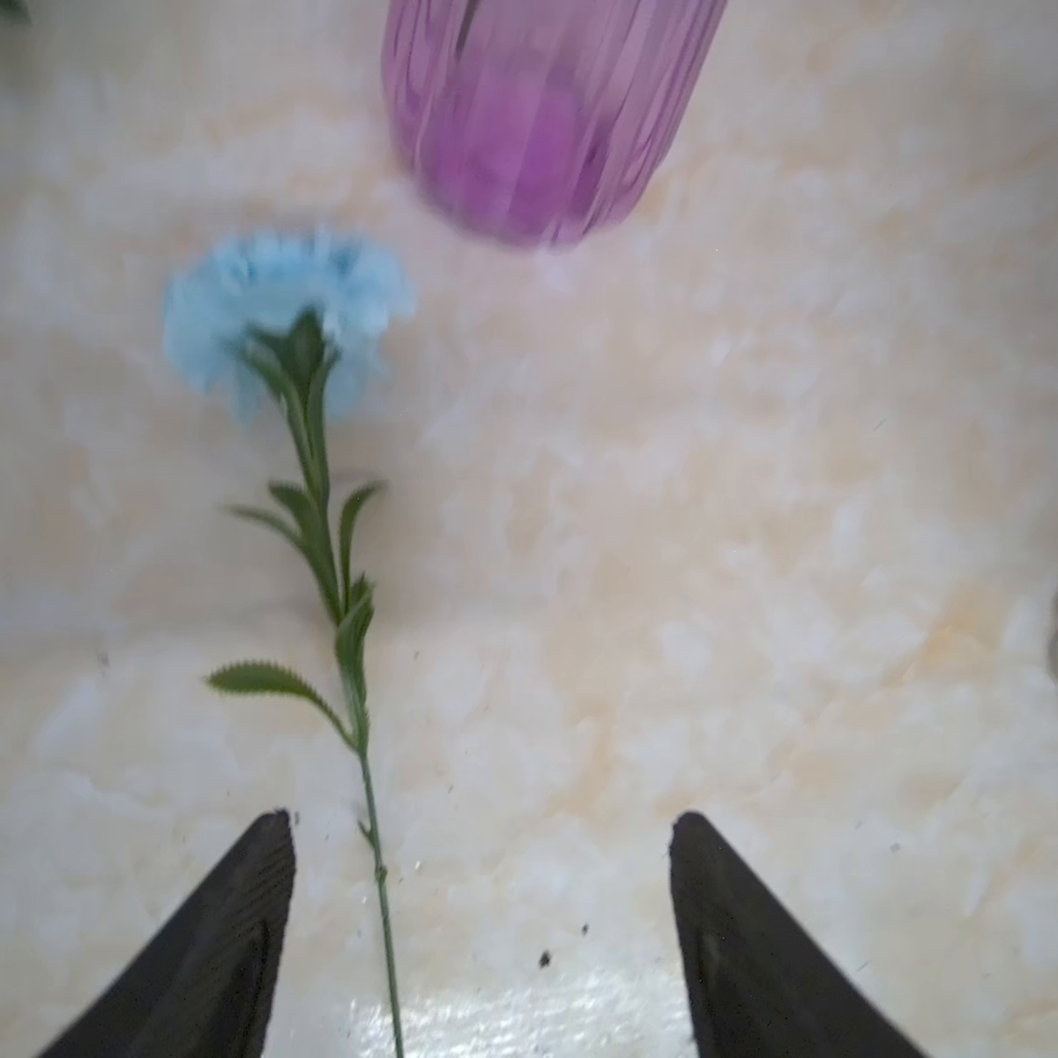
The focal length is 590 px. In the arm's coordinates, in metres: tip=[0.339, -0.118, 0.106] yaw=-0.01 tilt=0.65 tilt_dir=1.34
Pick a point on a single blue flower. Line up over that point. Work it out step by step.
Single blue flower: pixel (288, 310)
Where the gripper would land: (433, 732)
Error right in the image ~ -0.044 m
Error up in the image ~ 0.111 m
Image right, in the arm's axes = (cos(yaw), sin(yaw)) = (cos(-0.01), sin(-0.01)) = (1.000, -0.010)
Image up, in the arm's axes = (-sin(yaw), cos(yaw)) = (0.010, 1.000)
Move = error right * image right + error up * image up = -0.044 * (1.000, -0.010) + 0.111 * (0.010, 1.000) = (-0.043, 0.111) m
Goal = tip + move = (0.339, -0.118) + (-0.043, 0.111) = (0.296, -0.007) m
Distance to move = sqrt((-0.043)**2 + 0.111**2) = 0.119 m
Lined up before moving (within 0.02 m)? 0.119 >= 0.02, so no
